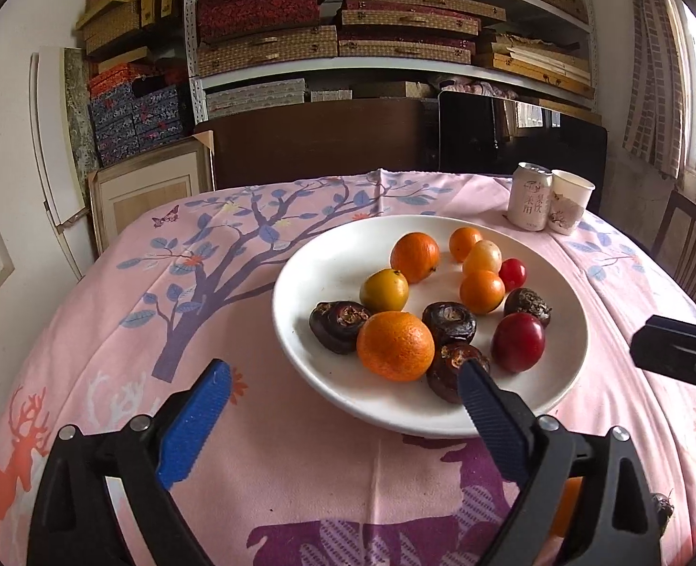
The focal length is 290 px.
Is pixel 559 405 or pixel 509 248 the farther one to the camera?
pixel 509 248

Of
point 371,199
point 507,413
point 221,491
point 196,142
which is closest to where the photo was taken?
point 507,413

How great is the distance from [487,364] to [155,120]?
1.412 metres

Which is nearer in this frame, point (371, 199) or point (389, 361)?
point (389, 361)

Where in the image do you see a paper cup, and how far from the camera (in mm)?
(568, 201), 321 mm

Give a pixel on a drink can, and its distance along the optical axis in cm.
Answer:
(530,196), 33.7 cm

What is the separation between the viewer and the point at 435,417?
154 millimetres

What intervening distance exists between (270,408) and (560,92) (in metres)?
1.608

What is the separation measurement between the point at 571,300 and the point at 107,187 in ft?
4.850

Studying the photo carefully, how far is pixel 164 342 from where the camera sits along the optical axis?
0.221 metres

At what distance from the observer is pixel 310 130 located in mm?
986

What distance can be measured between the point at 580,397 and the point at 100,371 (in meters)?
0.396

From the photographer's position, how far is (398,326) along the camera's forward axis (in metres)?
0.163

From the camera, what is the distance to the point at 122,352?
20.5 cm

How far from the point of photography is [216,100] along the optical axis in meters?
0.916

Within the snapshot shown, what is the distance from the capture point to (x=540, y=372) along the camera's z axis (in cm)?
17.1

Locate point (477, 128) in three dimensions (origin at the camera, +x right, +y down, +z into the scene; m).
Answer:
(0.494, -0.586, 0.928)

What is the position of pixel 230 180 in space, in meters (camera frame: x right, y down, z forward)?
(-0.455, -0.399, 1.033)

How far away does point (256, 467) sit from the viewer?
142mm

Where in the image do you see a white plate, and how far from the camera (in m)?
[328,265], 0.275 m

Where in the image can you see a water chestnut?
(445, 369)
